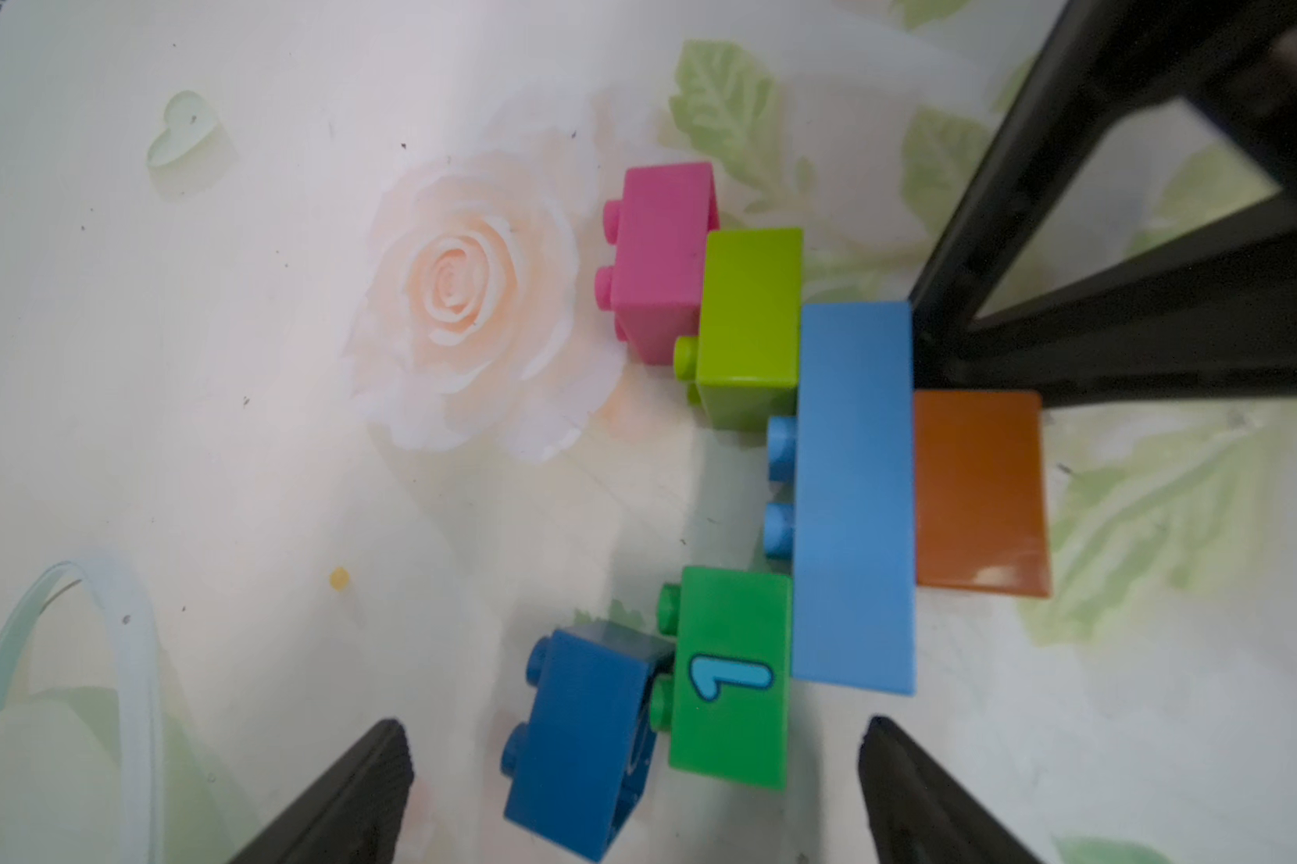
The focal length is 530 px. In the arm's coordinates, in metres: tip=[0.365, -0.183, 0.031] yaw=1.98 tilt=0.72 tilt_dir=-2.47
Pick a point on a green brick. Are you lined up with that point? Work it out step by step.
Green brick: at (726, 613)
Where the gripper would land if lowered vertically: (640, 751)
Offset right in the picture ≈ 0.017 m
Offset up in the picture ≈ 0.023 m
Picture right, in the arm's axes = (cos(yaw), sin(yaw)) = (cos(1.98), sin(1.98)) = (-0.398, 0.917)
Picture up, in the arm's axes = (-sin(yaw), cos(yaw)) = (-0.917, -0.398)
Move = offset right * picture right + offset up * picture up = 0.017 * (-0.398, 0.917) + 0.023 * (-0.917, -0.398) = (-0.028, 0.006) m
Goal = tip + move = (0.365, -0.183) + (-0.028, 0.006) = (0.337, -0.177) m
Length of the move = sqrt((-0.028)^2 + 0.006^2) = 0.029 m
Lined up (within 0.02 m)? 0.029 >= 0.02, so no
